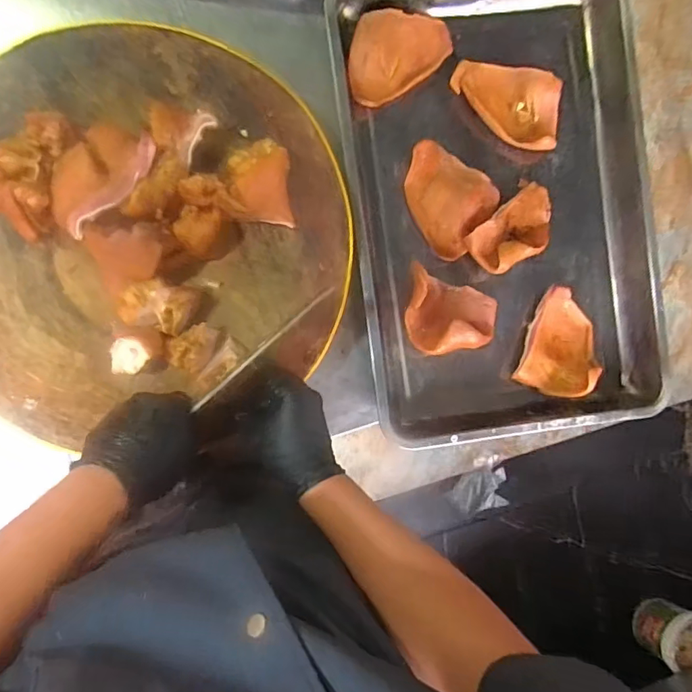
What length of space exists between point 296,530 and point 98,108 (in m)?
0.486

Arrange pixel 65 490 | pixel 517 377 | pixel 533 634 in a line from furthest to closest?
1. pixel 533 634
2. pixel 517 377
3. pixel 65 490

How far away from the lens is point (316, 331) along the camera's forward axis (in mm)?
584

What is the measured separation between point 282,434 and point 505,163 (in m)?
0.497

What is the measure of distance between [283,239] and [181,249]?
116mm

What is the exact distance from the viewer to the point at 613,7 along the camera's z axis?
74.8 centimetres

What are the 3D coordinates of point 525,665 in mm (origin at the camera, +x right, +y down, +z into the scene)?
(115, 209, 336)

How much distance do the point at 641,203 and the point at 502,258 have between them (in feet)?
0.651

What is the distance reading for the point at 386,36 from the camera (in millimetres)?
684

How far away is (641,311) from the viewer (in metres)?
0.732

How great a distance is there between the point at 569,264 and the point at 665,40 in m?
1.466

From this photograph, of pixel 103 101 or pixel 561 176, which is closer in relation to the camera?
pixel 103 101

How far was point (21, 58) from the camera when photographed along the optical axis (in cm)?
52.0

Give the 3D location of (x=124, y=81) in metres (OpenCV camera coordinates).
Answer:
(-0.246, -0.290, 0.554)

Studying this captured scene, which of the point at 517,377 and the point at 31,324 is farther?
the point at 517,377

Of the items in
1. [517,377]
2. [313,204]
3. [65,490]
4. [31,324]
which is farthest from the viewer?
[517,377]

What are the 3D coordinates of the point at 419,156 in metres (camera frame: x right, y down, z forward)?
(0.092, -0.245, 0.693)

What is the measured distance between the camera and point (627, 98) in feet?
2.431

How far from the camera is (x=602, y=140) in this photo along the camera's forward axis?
29.31 inches

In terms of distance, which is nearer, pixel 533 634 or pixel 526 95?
pixel 526 95

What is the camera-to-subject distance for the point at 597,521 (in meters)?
1.723

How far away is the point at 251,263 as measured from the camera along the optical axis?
57.0 cm

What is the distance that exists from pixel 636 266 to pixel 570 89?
253 mm
